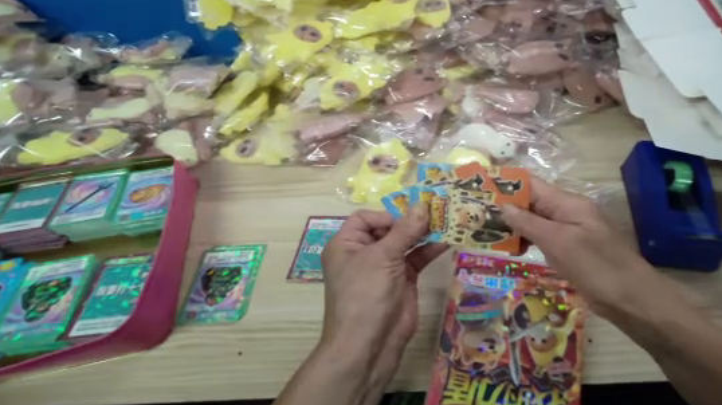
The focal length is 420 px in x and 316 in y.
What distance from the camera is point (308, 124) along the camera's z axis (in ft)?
1.812

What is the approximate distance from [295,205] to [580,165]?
34.0 cm

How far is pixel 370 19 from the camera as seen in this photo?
1.677 ft

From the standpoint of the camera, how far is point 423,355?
1.296 ft

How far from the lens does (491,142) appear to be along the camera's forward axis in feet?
1.629

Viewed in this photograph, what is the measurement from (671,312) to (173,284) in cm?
41.2

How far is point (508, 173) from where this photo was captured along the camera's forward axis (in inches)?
12.02

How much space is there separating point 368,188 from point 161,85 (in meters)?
0.368

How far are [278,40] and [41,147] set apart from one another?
12.92 inches

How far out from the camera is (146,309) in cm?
41.9

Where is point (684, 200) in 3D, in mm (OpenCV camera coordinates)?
(302, -1, 373)

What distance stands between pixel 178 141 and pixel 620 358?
0.575 m

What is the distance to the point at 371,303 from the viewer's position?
0.293m

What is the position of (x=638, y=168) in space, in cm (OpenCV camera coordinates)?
(29.6, -4.6, 42.2)

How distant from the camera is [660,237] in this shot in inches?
15.22

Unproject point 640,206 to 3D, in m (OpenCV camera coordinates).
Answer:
(0.284, 0.006, 0.414)

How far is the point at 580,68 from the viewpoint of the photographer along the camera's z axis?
521mm
